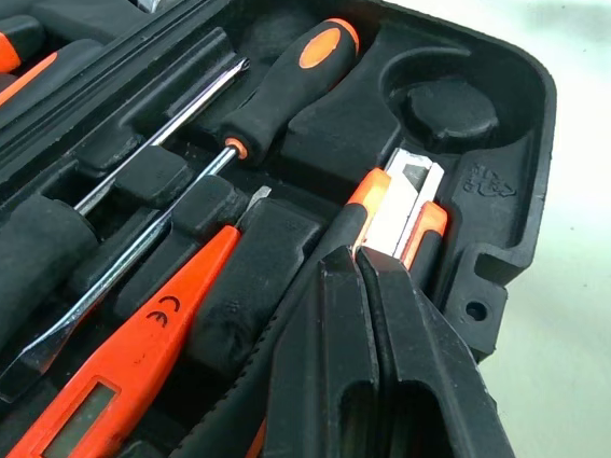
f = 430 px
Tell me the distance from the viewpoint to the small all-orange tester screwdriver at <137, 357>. Around 9.6 centimeters
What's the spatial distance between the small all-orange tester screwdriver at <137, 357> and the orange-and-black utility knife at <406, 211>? Around 8.0 centimeters
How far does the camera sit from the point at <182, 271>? Around 11.1 centimeters
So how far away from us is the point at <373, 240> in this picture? Around 11.3 centimeters
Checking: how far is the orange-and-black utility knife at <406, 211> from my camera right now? Around 12.1 centimeters
